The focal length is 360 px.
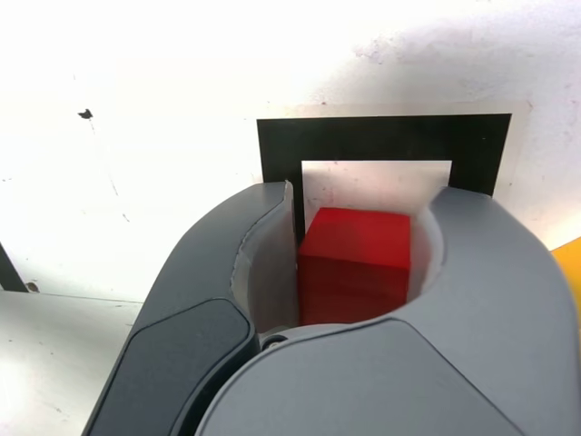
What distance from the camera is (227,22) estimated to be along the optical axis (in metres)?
0.132

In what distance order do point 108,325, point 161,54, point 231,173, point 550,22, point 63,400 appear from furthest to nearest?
1. point 63,400
2. point 108,325
3. point 231,173
4. point 161,54
5. point 550,22

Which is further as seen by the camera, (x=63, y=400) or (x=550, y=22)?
(x=63, y=400)

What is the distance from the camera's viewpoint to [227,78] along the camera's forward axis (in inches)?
5.60

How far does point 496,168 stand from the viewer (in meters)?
0.141

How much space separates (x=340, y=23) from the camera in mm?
126

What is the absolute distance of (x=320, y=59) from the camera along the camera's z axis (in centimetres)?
13.3

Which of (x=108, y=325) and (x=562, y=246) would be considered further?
(x=108, y=325)

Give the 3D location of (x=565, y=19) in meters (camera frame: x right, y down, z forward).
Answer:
(0.090, -0.064, 0.114)

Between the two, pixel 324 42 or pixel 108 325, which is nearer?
pixel 324 42

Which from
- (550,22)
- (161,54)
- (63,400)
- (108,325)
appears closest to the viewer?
(550,22)

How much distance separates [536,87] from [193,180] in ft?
0.469

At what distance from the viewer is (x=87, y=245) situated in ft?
0.661

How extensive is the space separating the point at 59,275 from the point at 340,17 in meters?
0.215

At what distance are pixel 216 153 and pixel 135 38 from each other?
5.5cm

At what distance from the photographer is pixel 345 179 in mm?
155

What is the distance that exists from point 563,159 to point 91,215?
0.220 metres

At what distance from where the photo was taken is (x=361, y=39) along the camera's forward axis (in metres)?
0.127

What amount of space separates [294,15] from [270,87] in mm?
27

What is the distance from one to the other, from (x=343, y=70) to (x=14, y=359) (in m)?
0.324

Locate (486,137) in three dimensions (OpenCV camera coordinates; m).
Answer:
(0.077, -0.031, 0.136)

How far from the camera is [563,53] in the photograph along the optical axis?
0.119 m

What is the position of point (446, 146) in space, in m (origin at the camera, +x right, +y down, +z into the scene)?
(0.063, -0.029, 0.140)
